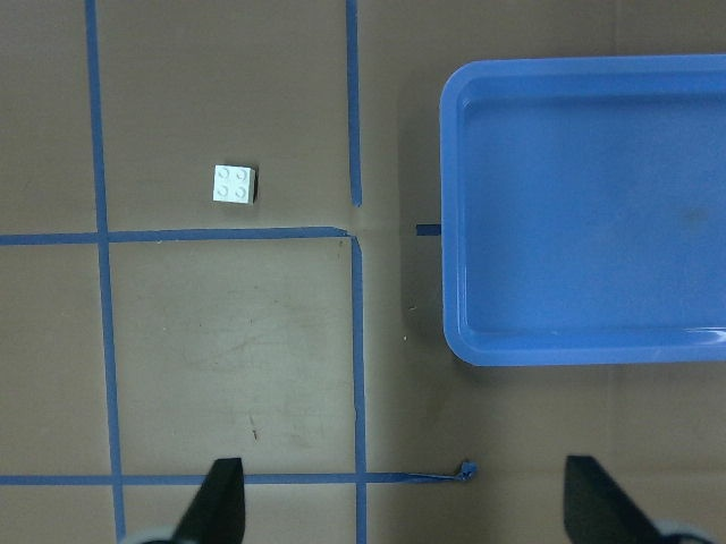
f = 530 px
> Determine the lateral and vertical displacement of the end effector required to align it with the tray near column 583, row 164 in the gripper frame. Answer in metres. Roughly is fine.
Right by 0.18 metres and up by 0.12 metres.
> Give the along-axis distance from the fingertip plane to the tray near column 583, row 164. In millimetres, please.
339 millimetres.
